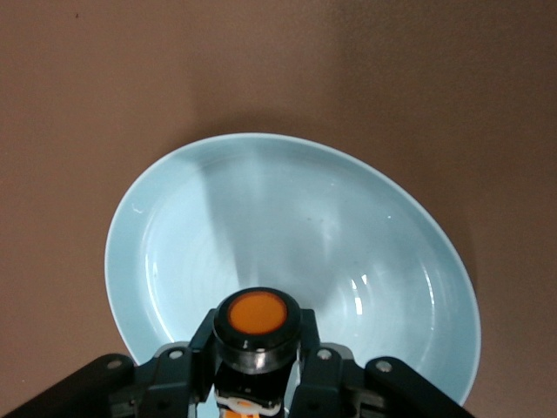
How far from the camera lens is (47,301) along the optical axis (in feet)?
0.792

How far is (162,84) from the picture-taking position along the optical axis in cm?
16.0

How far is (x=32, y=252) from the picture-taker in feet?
0.750

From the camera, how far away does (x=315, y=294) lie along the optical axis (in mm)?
167

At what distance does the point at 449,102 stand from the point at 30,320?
12.23 inches

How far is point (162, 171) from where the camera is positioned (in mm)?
156

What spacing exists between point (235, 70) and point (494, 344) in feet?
0.558

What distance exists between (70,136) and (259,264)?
12.8cm

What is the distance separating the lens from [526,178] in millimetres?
128

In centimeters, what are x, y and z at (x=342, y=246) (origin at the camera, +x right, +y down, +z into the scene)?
(2.8, 1.5, 15.3)

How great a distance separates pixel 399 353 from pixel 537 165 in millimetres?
101

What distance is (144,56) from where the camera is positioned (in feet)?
0.520

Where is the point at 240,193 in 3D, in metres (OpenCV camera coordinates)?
(-0.019, -0.009, 0.159)

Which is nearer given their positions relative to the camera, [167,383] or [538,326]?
[167,383]

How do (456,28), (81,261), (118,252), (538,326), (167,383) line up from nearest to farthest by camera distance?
(167,383) → (456,28) → (538,326) → (118,252) → (81,261)

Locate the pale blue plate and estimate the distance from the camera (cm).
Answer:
(383, 262), 15.0 cm

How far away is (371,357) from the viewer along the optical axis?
168 mm

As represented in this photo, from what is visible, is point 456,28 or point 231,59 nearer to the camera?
point 456,28
